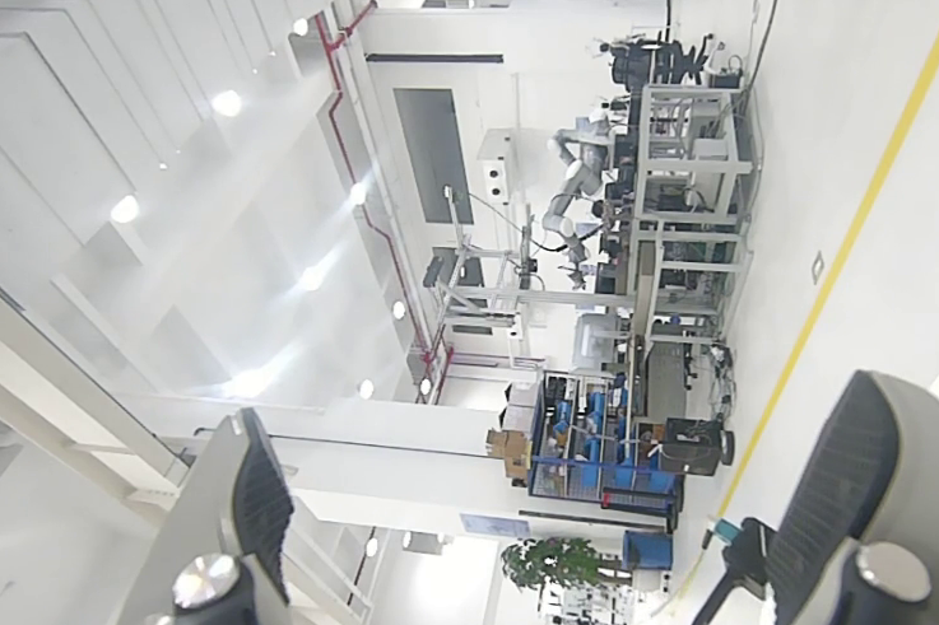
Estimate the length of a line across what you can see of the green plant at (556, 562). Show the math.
True size: about 122.2 cm
Edges: (501, 566), (613, 558)
Size in the image = sqrt((613 - 501)^2 + (566 - 558)^2) = 112 px
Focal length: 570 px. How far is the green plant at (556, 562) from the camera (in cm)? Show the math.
Depth = focal length * true size / size in the image = 570 * 122.2 / 112 = 621.9 cm
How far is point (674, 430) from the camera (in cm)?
430.8
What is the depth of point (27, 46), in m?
3.755
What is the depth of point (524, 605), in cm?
806.1
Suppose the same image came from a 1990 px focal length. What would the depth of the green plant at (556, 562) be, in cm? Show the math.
Depth = focal length * true size / size in the image = 1990 * 122.2 / 112 = 2171.2 cm
